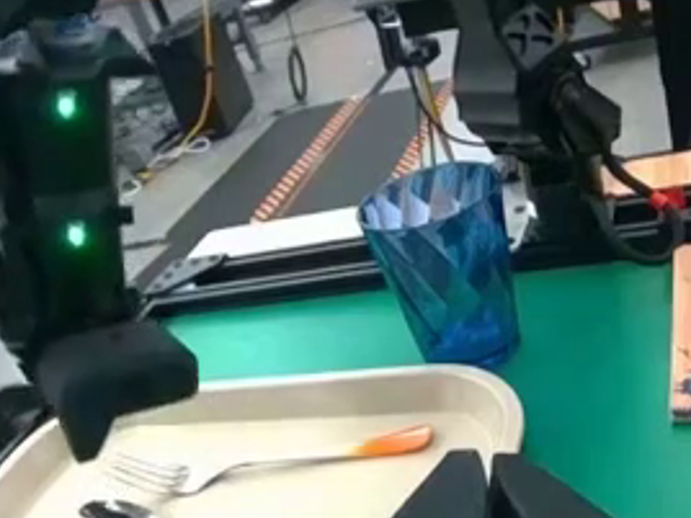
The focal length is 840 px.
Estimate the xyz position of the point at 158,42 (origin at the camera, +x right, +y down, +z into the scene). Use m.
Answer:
(-1.023, -1.183, 4.839)

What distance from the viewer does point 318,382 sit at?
52.9 centimetres

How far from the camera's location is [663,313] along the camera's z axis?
1.676 ft

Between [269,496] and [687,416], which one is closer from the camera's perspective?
[687,416]

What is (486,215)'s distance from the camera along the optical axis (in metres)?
0.49

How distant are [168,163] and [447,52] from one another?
3653 mm

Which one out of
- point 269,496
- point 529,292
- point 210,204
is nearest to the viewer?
point 269,496

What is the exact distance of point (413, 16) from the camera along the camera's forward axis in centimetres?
105.4

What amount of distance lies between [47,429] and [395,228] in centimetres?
29.6

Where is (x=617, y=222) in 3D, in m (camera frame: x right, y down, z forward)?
(0.200, -0.026, 0.606)

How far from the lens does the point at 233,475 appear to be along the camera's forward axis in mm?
508

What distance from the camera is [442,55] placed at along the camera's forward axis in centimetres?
117.8

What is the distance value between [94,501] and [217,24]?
485.5cm

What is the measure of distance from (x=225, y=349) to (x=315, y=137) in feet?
11.72

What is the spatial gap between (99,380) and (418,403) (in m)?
0.21

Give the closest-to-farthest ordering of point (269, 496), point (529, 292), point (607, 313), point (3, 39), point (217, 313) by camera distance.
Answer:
point (3, 39) < point (269, 496) < point (607, 313) < point (529, 292) < point (217, 313)

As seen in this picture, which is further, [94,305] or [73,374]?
[94,305]

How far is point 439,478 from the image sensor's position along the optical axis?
0.09 metres

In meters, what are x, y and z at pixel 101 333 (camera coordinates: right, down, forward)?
(-0.116, 0.036, 0.407)

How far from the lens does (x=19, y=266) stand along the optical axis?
1.272ft

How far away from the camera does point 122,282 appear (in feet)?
1.38

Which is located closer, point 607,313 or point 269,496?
point 269,496

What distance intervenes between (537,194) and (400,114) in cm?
354.4
